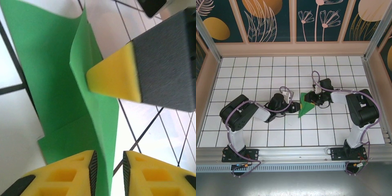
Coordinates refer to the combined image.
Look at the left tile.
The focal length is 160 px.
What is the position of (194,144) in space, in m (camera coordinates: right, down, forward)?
(0.245, 0.119, 0.393)

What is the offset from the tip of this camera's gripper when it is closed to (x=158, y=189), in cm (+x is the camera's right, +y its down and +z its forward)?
(1.5, -0.1, -3.6)

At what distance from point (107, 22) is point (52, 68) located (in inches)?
5.16

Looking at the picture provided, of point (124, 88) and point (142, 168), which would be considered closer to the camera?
point (142, 168)

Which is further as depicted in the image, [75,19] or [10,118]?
[75,19]

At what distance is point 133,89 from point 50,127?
0.216ft

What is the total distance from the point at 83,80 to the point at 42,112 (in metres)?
0.038

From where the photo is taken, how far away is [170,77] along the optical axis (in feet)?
0.289

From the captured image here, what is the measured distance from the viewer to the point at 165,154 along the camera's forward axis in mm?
250

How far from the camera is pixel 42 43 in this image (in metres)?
0.132

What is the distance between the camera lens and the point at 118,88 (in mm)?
95

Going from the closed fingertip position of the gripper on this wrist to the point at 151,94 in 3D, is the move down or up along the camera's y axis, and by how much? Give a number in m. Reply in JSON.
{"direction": "up", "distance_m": 0.037}

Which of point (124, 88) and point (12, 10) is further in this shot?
point (12, 10)

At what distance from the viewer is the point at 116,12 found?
0.821 ft

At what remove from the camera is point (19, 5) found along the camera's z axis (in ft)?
0.411

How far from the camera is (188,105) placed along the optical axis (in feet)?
0.298

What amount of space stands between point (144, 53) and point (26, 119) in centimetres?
8.3

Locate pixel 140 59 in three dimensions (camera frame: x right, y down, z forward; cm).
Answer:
(2.3, -2.1, 8.7)

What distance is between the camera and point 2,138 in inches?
3.69

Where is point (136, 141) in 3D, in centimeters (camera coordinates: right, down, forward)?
(4.8, 5.3, 19.6)

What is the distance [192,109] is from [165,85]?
0.074ft

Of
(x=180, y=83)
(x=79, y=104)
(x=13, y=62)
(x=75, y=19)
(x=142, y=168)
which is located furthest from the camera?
(x=75, y=19)

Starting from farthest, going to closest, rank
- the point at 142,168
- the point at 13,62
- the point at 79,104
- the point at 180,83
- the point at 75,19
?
the point at 75,19 → the point at 79,104 → the point at 13,62 → the point at 180,83 → the point at 142,168

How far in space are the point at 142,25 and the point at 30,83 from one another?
0.293m

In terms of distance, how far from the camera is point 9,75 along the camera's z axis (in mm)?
106

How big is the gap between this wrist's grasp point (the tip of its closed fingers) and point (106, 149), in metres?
0.060

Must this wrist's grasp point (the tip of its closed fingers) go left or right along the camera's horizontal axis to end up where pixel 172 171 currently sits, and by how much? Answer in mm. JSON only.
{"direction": "right", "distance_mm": 24}
